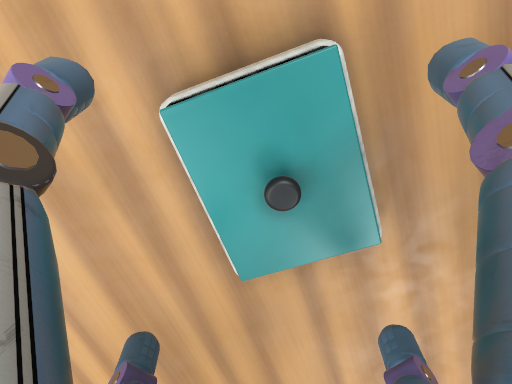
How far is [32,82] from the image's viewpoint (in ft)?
0.34

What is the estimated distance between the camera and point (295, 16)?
192 millimetres

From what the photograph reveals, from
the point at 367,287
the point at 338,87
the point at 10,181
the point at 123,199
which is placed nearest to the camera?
the point at 10,181

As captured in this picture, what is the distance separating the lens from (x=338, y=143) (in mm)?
195

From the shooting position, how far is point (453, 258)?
26.9 centimetres

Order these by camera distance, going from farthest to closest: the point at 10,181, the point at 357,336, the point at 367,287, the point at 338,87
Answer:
the point at 357,336 > the point at 367,287 > the point at 338,87 > the point at 10,181

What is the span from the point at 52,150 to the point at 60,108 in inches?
0.78

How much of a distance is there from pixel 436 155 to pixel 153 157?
197 millimetres

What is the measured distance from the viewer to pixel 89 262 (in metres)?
0.27

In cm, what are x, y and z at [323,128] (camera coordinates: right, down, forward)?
(3.9, -3.7, 19.1)

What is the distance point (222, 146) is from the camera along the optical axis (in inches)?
7.74

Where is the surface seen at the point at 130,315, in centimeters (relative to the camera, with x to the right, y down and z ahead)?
(-11.4, 11.2, 30.0)

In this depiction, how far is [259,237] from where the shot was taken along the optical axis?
0.23 metres

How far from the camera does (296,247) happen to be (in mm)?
229

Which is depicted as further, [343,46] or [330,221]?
[330,221]

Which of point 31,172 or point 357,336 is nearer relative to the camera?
point 31,172

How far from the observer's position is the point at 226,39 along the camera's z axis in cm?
19.7

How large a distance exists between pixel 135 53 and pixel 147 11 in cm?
2.5

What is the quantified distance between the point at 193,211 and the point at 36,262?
189mm

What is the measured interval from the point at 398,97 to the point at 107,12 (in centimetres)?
18.4

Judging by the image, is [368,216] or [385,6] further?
[368,216]

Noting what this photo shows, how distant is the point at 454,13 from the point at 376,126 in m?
0.07

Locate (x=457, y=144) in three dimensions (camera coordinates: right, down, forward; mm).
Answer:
(138, -33, 226)
